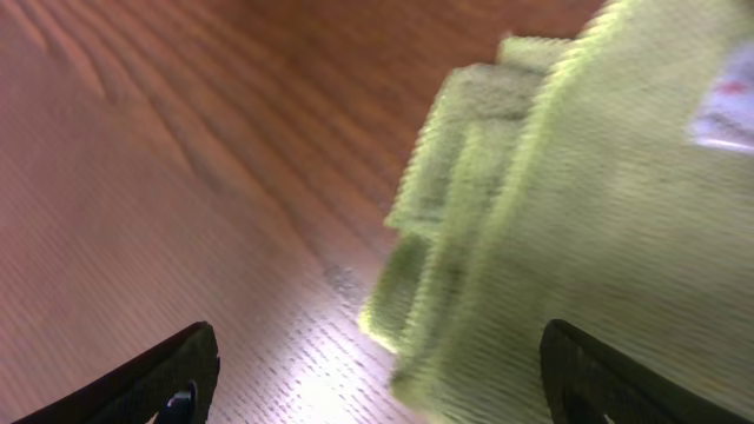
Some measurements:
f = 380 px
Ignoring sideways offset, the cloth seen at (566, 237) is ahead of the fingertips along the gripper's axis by 38 millimeters.
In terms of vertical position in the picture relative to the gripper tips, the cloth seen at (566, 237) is further up.
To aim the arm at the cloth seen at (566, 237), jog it 63 millimeters to the right and 11 millimeters up.
